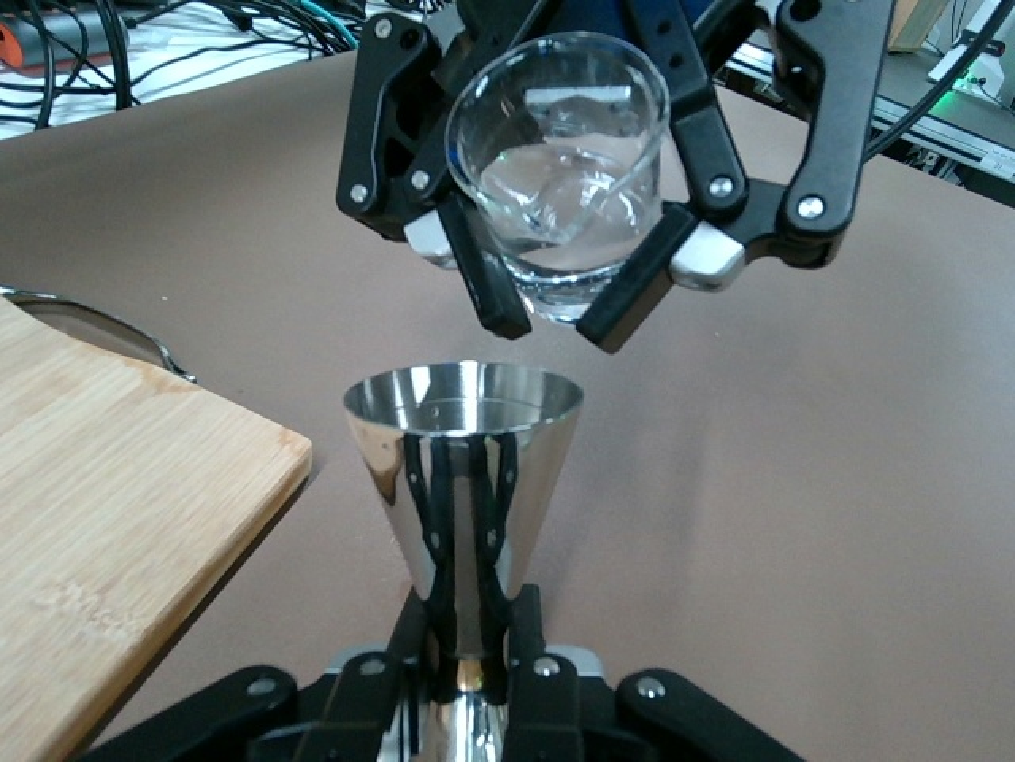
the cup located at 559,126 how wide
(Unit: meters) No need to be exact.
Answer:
~0.06 metres
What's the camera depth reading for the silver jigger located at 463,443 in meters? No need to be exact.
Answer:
~0.10 metres
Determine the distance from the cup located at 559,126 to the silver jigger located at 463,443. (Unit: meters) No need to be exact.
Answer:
~0.10 metres
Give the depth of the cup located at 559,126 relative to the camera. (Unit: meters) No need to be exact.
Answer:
~0.16 metres
